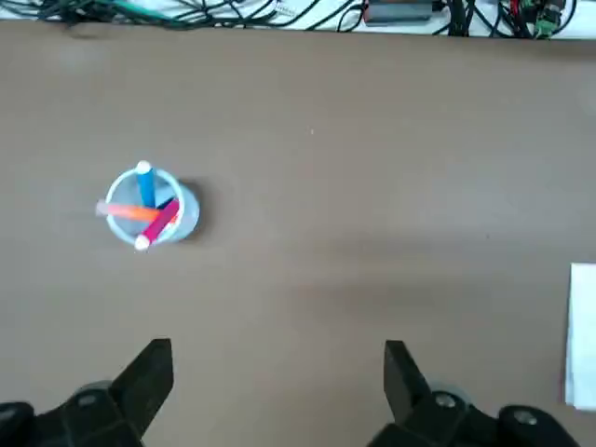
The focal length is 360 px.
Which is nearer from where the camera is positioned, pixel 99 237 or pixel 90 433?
pixel 90 433

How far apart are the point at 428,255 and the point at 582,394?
0.319 m

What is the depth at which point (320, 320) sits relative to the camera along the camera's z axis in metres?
0.527

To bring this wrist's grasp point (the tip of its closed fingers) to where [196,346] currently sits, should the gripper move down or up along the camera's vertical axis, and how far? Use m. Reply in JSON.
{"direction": "down", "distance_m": 0.120}

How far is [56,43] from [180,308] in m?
0.417

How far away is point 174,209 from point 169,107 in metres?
0.160

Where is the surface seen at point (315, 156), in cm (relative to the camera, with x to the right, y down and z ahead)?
(2.3, -10.4, 52.6)

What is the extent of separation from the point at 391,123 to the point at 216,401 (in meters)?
0.480

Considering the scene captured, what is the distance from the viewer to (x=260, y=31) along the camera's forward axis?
0.522 m

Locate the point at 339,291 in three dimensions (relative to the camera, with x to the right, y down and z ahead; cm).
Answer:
(5.8, 9.2, 52.8)

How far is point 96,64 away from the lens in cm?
51.1

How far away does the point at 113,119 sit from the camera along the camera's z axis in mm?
512

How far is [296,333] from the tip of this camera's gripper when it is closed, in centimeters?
38.3

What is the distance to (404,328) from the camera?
0.533 meters

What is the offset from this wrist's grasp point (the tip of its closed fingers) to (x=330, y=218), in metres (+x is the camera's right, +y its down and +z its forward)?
(0.053, -0.066, 0.371)

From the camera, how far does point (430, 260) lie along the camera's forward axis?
0.535 meters

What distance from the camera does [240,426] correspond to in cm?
52.1

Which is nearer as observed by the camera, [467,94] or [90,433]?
[90,433]

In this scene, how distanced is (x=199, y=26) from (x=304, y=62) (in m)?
0.160

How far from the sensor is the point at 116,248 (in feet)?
1.682

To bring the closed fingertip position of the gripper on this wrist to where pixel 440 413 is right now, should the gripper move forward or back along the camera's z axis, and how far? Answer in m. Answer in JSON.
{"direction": "back", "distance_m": 0.066}

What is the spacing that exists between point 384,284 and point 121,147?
1.402ft

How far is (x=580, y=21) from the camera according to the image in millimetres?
547

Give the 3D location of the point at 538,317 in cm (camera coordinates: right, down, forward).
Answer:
(36.2, 13.4, 54.3)
